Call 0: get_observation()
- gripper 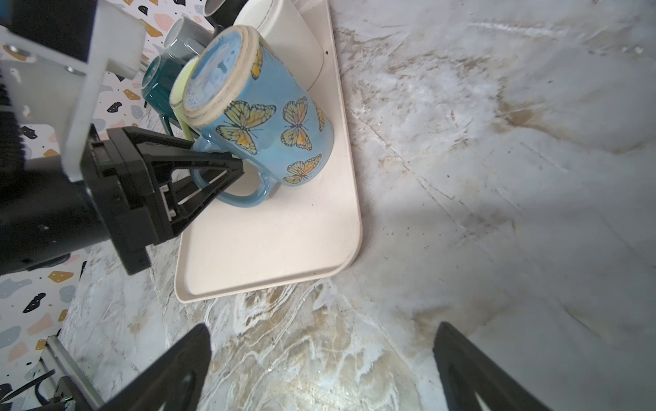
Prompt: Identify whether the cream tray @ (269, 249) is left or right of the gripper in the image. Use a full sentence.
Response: To bring the tool in line with the cream tray @ (269, 249), nudge it left.

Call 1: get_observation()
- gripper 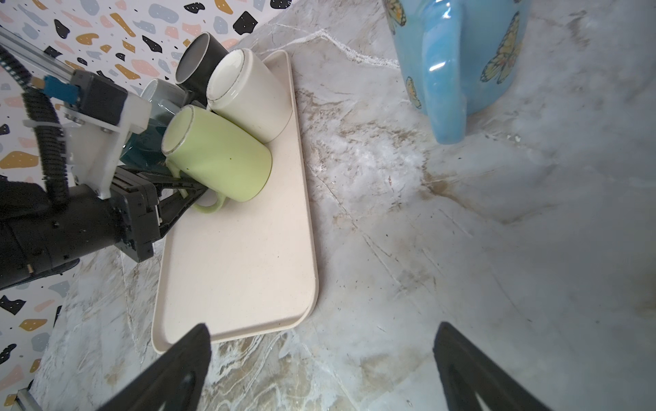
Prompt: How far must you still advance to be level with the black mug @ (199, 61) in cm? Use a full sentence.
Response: The along-axis distance from the fingertips to the black mug @ (199, 61) works out to 27.8 cm.

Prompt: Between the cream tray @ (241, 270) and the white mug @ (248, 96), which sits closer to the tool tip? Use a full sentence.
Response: The fingertips lie closer to one of the cream tray @ (241, 270) and the white mug @ (248, 96): the cream tray.

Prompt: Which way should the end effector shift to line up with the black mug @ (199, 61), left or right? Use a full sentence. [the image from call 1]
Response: Relative to the gripper, the black mug @ (199, 61) is on the left.

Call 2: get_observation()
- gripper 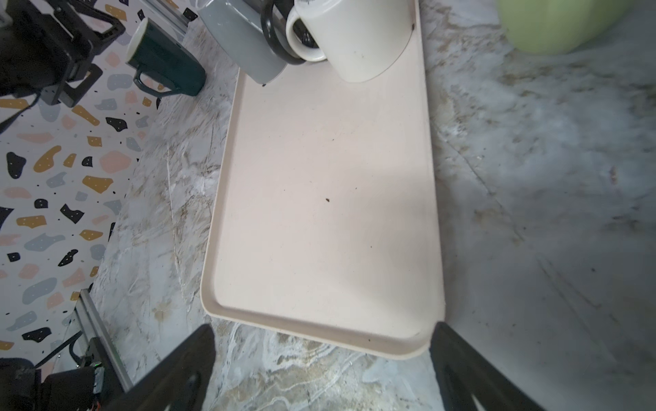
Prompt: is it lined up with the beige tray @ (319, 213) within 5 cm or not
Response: Yep.

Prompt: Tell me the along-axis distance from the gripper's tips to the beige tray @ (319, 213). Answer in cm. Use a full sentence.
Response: The forward offset of the beige tray @ (319, 213) from the gripper's fingertips along the gripper's axis is 13.4 cm.

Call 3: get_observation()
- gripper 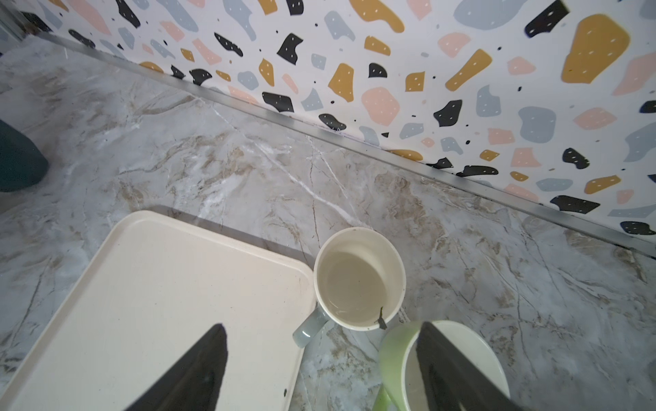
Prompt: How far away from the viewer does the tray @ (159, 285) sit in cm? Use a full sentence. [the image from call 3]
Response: The camera sees the tray @ (159, 285) at a depth of 27.7 cm.

